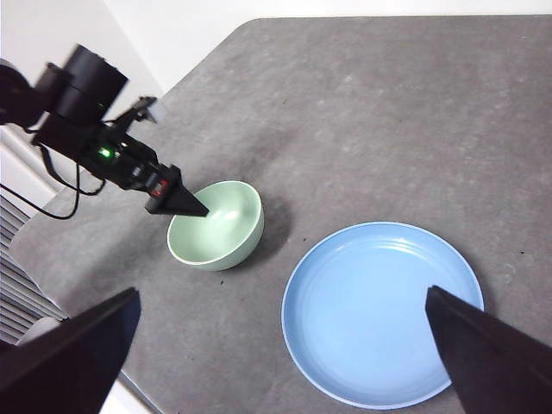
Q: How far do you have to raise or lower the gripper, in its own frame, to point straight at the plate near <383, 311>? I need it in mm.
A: You'd move 179 mm down.
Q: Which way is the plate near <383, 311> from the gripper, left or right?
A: Easy: right.
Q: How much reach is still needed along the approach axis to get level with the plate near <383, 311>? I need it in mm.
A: Estimated 235 mm.
